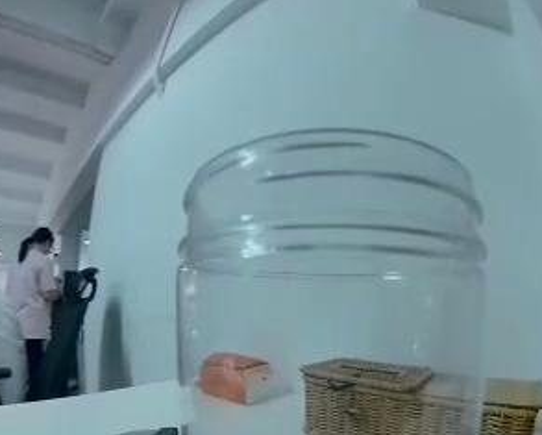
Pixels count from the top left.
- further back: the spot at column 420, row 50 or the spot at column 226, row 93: The spot at column 226, row 93
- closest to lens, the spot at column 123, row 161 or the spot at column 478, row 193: The spot at column 478, row 193
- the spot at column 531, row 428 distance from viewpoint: 141mm
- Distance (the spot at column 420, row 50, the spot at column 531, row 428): 658mm
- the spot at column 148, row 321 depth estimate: 1007mm
